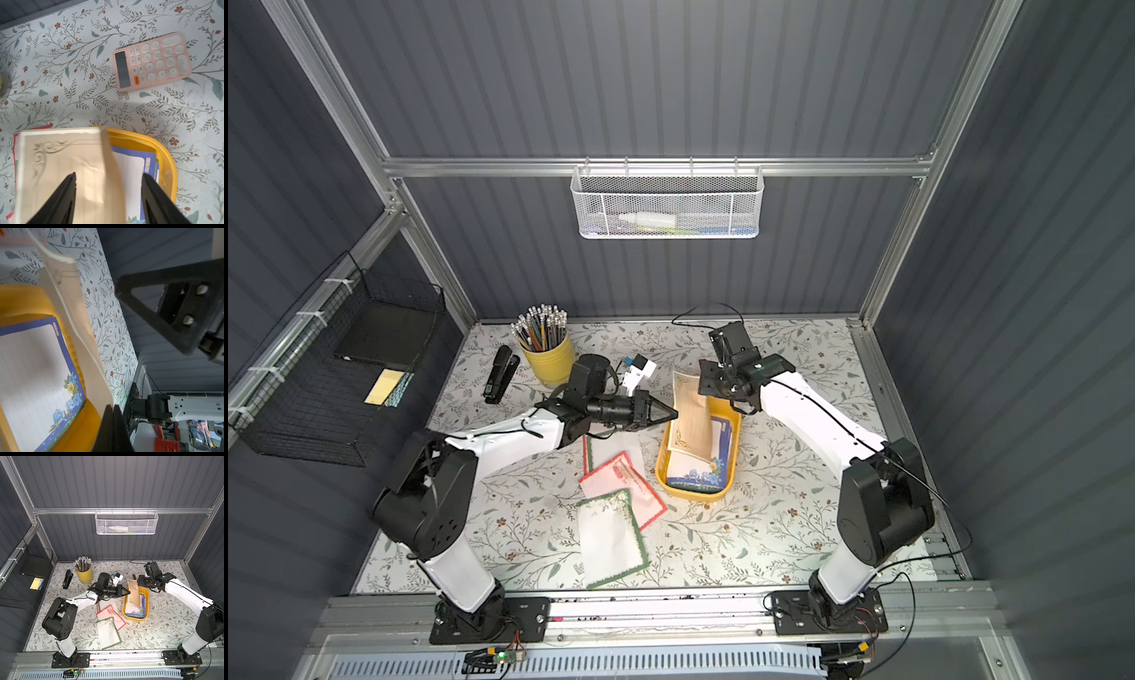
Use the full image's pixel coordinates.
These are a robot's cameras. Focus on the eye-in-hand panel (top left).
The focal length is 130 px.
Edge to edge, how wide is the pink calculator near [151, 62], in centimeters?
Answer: 8.8 centimeters
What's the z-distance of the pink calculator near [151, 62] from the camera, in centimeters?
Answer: 24.9 centimeters
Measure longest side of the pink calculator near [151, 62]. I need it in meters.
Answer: 0.143 meters
